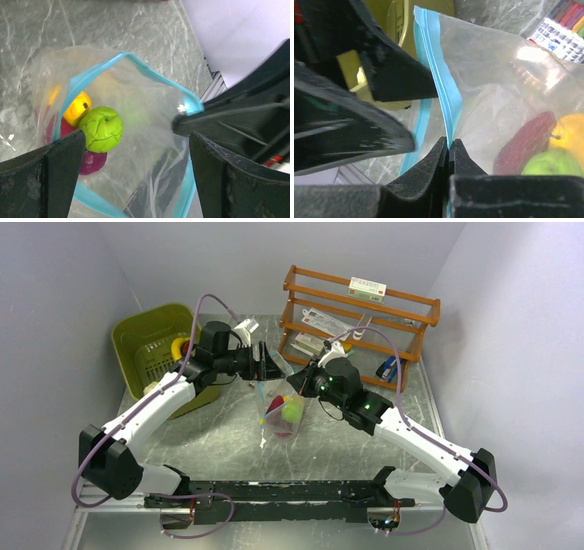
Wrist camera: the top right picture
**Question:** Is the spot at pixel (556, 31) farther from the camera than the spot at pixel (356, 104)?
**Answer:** Yes.

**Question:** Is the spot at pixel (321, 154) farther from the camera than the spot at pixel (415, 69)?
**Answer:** No.

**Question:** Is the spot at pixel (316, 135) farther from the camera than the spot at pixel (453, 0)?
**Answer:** No.

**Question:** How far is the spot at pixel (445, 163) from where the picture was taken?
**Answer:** The estimated depth of the spot at pixel (445, 163) from the camera is 11.1 centimetres.

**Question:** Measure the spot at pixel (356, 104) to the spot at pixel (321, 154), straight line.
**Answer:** As the crow flies, the spot at pixel (356, 104) to the spot at pixel (321, 154) is 4.4 centimetres.

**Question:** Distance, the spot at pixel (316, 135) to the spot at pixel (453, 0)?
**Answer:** The direct distance between the spot at pixel (316, 135) and the spot at pixel (453, 0) works out to 50.9 centimetres.

